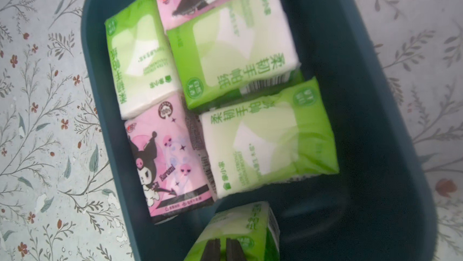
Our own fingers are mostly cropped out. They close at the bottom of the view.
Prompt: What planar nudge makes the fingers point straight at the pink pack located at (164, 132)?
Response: left 3.9 centimetres, then up 4.3 centimetres

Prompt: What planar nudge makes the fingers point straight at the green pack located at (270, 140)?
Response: right 2.6 centimetres, then up 4.7 centimetres

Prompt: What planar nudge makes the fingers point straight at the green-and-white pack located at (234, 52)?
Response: right 0.6 centimetres, then up 8.7 centimetres

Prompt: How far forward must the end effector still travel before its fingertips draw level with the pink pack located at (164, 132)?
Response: approximately 4.7 centimetres

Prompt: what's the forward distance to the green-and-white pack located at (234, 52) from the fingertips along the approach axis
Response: approximately 5.8 centimetres

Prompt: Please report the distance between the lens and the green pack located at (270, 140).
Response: approximately 9.9 centimetres

